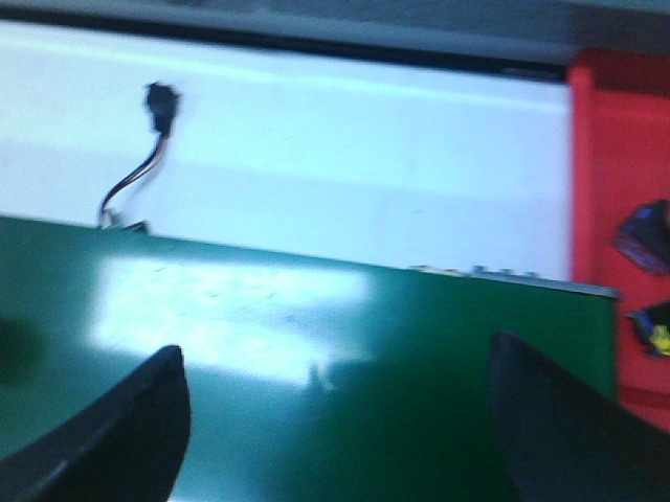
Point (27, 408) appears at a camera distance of 27.7 cm.
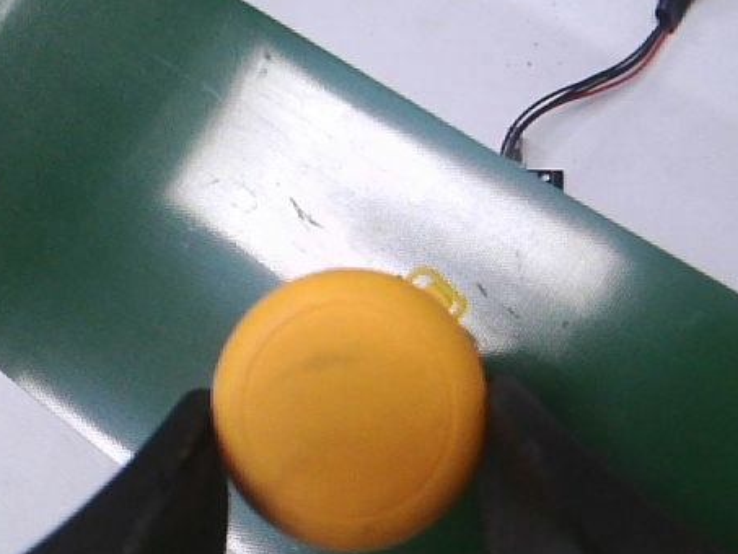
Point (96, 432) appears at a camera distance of 25.7 cm.
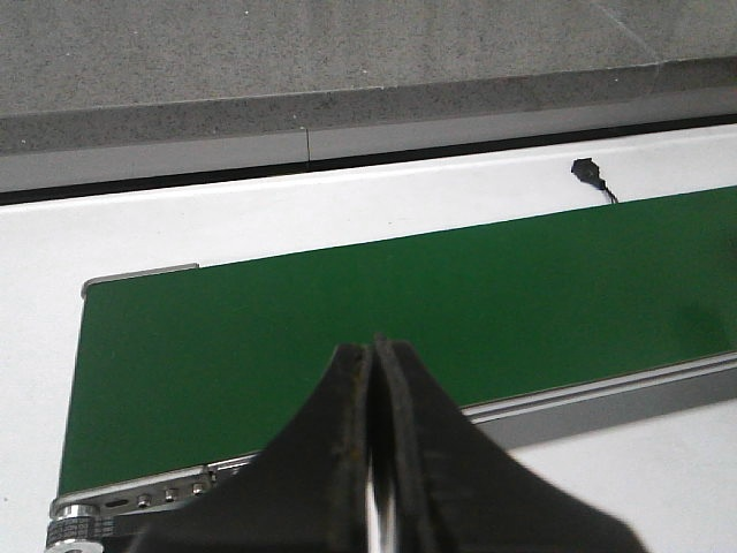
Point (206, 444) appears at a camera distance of 32.0 cm.
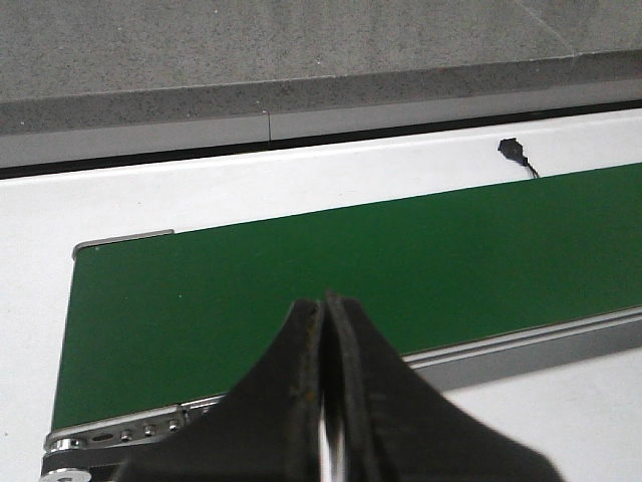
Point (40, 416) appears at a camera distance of 37.3 cm.
